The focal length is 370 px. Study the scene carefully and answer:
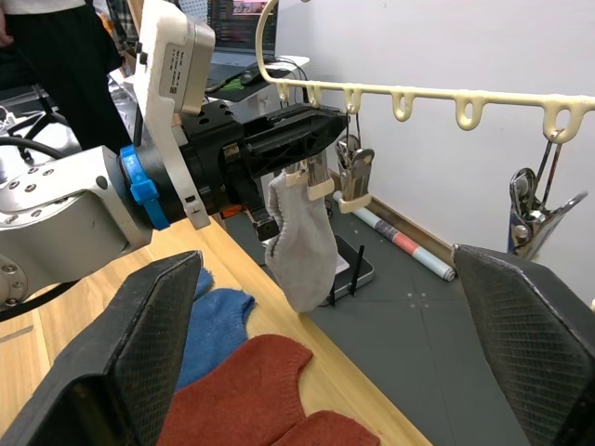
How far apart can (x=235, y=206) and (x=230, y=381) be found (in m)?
0.18

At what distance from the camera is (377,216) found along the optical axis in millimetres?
1407

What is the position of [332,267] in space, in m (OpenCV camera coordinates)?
(0.033, 0.042, 0.328)

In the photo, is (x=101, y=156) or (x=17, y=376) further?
(x=17, y=376)

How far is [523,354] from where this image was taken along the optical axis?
7.3 centimetres

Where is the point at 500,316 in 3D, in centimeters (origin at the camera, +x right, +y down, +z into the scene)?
(4.7, 2.2, 8.1)

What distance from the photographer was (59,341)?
37.2 cm

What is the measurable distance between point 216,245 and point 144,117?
31.5 centimetres

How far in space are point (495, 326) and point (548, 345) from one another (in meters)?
0.02

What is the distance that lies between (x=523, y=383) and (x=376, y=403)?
0.26 metres

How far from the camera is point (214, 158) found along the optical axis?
19.0cm

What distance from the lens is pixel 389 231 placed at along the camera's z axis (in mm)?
1315

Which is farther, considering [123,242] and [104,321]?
[123,242]

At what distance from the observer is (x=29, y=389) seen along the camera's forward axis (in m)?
0.34

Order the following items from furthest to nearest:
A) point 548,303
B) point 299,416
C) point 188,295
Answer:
point 299,416, point 188,295, point 548,303

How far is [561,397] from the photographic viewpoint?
0.06 meters

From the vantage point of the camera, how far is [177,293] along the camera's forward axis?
84mm
